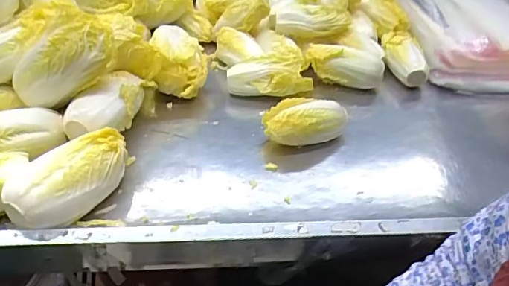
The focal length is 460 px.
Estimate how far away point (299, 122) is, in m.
0.591
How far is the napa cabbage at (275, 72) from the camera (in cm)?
70.4
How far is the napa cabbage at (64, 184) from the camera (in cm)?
50.2
